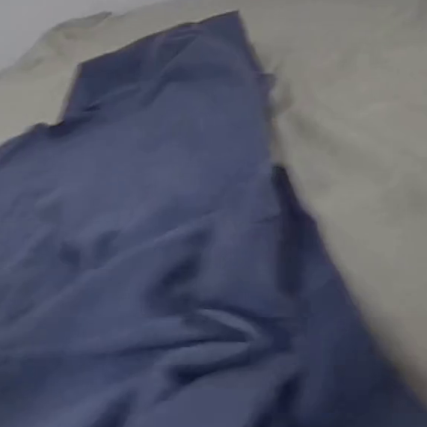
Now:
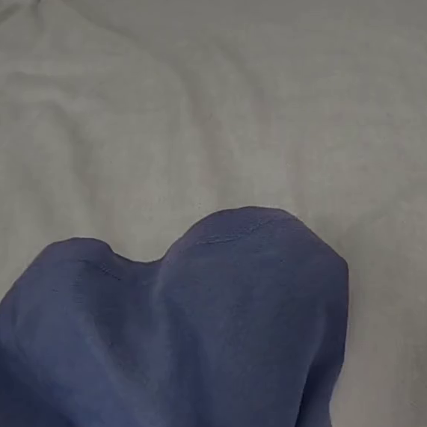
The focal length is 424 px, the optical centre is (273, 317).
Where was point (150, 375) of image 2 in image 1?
[173, 92]
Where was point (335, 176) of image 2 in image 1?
[275, 53]
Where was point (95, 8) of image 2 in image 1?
[109, 41]
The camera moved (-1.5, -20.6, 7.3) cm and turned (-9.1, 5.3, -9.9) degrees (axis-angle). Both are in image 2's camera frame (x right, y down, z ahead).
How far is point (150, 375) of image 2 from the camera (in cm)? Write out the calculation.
Same point in image 1: (173, 92)
Lens distortion: too large to triangulate
Depth ≈ 13.4 cm
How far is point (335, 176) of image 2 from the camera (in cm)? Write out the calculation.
Same point in image 1: (275, 53)
Lens distortion: too large to triangulate
Depth ≈ 21.5 cm
